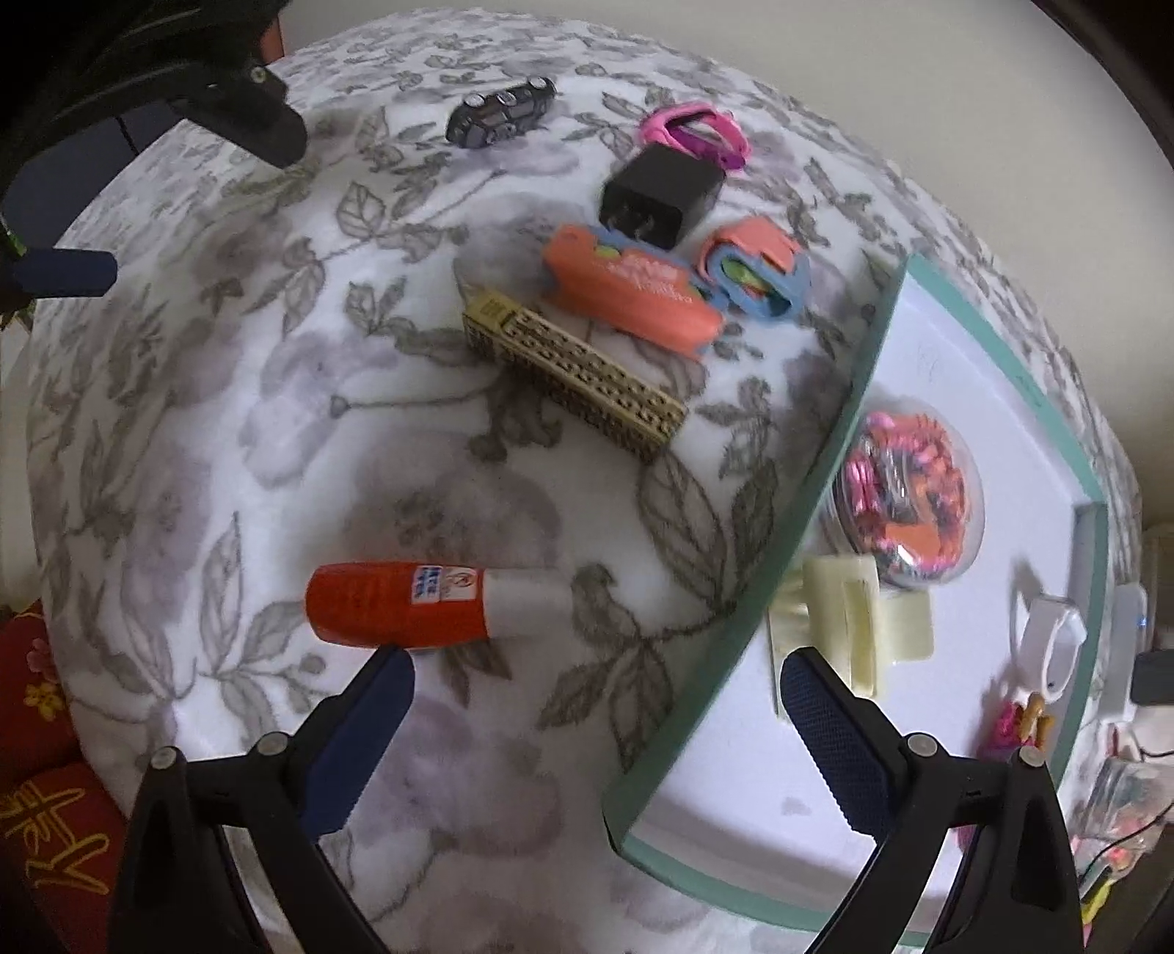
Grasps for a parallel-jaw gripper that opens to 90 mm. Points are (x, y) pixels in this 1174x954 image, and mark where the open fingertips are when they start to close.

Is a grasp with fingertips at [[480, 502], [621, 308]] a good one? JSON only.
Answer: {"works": false, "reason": "blocked"}

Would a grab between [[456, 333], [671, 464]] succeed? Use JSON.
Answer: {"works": true}

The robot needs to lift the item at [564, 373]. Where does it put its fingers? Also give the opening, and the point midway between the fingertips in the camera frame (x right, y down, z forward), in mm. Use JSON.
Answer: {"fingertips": [[532, 420], [598, 344]], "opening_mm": 38, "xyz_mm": [-10, -47, 148]}

